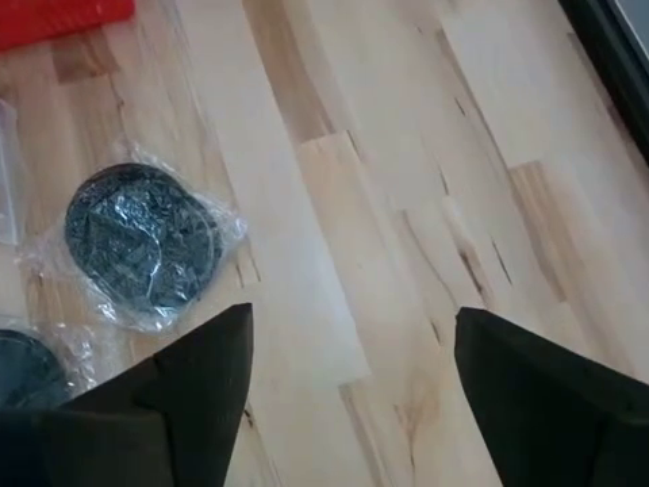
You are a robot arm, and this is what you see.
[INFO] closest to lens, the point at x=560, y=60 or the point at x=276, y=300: The point at x=276, y=300
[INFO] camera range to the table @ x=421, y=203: 28.0 cm
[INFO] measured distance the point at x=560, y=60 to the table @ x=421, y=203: 15.4 cm
